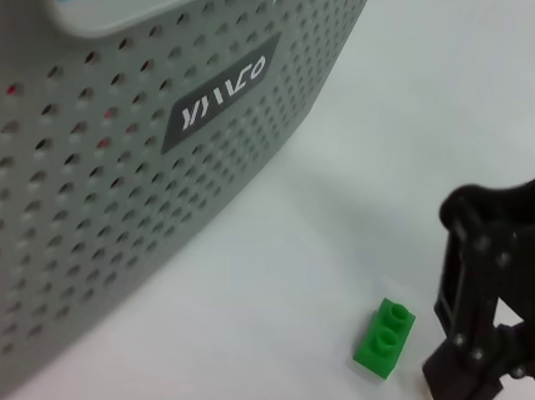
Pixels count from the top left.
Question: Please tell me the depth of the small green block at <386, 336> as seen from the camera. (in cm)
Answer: Roughly 30.8 cm.

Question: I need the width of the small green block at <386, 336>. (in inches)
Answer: Somewhere near 0.6 in.

